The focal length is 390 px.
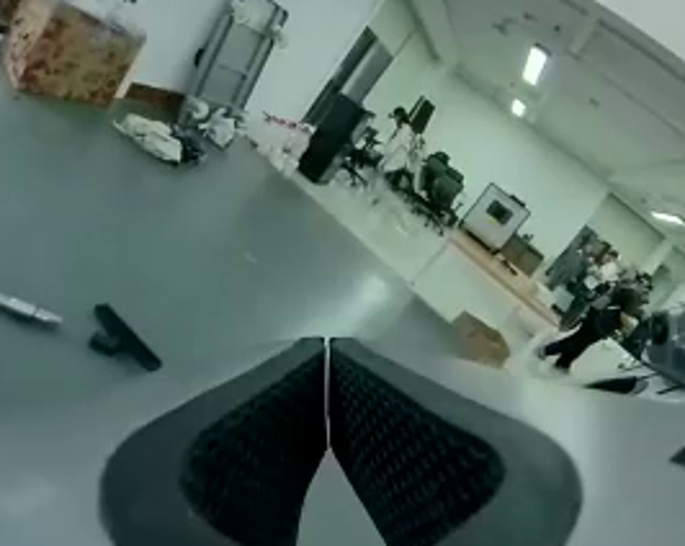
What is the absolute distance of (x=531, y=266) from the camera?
5.91 meters

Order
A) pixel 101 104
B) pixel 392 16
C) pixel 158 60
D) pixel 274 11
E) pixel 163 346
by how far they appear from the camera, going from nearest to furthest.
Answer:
1. pixel 163 346
2. pixel 101 104
3. pixel 158 60
4. pixel 274 11
5. pixel 392 16

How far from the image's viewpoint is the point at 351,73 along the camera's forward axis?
423.8 centimetres

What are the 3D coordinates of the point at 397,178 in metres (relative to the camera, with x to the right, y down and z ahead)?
(0.801, -1.310, 5.417)

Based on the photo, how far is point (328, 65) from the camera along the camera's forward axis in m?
3.56

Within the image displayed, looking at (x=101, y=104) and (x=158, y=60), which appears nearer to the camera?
(x=101, y=104)

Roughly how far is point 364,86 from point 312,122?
3.874 ft

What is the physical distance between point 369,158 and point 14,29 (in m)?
4.46

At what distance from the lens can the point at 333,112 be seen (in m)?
3.92

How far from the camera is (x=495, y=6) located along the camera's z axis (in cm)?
329.1

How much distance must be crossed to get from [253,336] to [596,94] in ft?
13.75

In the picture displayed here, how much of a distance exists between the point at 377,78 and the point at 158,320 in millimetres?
4772

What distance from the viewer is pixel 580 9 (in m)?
2.29

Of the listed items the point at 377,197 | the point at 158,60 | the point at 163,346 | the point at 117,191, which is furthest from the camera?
the point at 377,197

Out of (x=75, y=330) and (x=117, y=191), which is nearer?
(x=75, y=330)

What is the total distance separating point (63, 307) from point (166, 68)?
6.249 feet

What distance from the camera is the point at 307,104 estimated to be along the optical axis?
150.09 inches

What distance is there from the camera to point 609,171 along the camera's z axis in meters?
5.24

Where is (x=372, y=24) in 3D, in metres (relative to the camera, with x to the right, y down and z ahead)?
(0.374, -2.795, 3.805)

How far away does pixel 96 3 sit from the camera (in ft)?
4.45

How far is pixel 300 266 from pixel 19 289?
131.4 centimetres

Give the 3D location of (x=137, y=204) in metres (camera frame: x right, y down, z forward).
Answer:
(-0.844, -0.244, 1.479)

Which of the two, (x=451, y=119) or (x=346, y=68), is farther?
(x=451, y=119)
